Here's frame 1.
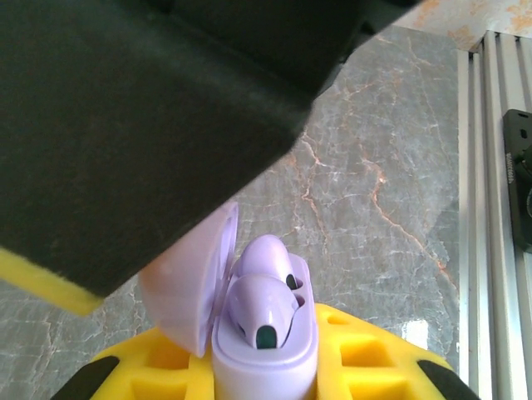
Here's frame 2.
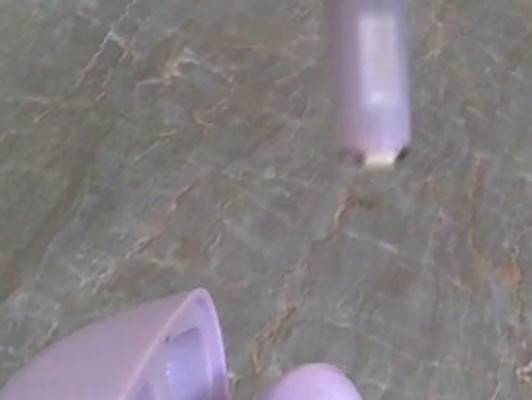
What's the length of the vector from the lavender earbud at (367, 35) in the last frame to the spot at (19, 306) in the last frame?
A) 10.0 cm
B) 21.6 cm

B

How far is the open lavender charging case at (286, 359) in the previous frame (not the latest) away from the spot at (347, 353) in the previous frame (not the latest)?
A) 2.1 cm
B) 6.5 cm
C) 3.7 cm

A

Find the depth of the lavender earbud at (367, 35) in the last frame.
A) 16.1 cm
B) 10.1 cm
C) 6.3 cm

C

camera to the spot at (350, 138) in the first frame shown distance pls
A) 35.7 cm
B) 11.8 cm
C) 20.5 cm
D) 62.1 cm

A

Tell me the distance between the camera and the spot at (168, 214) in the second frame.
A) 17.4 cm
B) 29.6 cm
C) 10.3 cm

B

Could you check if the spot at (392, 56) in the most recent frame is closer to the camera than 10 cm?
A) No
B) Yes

B

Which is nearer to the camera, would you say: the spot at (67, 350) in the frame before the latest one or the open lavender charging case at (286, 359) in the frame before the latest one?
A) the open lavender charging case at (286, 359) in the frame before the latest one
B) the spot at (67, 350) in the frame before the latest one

A

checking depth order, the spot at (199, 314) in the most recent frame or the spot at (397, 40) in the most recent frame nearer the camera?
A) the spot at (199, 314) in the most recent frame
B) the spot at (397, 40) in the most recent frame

B

